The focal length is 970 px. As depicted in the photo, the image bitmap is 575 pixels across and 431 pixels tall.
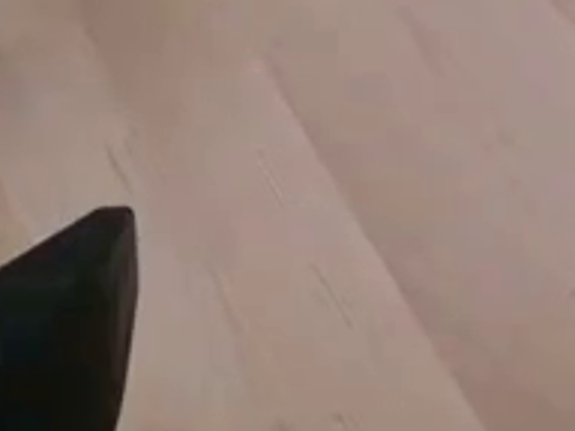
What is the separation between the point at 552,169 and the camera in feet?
0.979

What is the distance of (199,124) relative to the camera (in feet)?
1.040

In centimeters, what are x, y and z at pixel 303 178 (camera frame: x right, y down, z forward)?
(0.5, -1.2, 30.7)

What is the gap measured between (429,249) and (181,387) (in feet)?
0.274

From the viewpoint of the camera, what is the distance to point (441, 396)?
28.3cm

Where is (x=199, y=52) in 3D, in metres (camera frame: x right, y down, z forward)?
(-0.030, -0.055, 0.325)

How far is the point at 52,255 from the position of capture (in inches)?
3.65

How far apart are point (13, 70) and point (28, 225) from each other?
57 millimetres

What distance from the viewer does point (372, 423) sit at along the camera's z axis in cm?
28.2

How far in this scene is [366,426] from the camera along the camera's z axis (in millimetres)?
282

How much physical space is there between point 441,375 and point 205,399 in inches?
2.68

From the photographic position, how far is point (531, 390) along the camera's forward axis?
0.280m

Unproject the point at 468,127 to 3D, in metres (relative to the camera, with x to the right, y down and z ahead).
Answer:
(0.057, -0.028, 0.306)

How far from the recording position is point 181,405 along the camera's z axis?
0.290m

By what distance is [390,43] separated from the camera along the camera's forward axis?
0.317 metres
